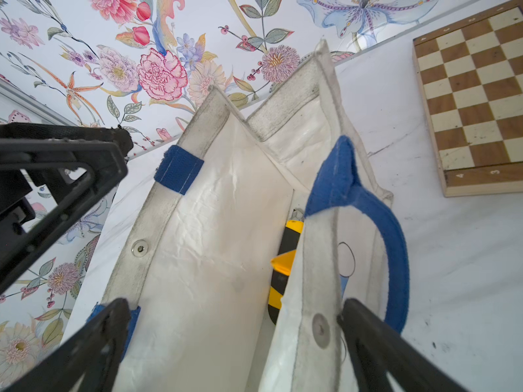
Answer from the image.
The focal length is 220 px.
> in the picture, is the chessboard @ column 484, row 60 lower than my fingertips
No.
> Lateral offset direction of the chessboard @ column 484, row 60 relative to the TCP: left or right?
Right.
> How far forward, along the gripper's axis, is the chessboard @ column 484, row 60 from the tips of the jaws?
Roughly 0.251 m.
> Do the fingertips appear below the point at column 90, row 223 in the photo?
Yes.
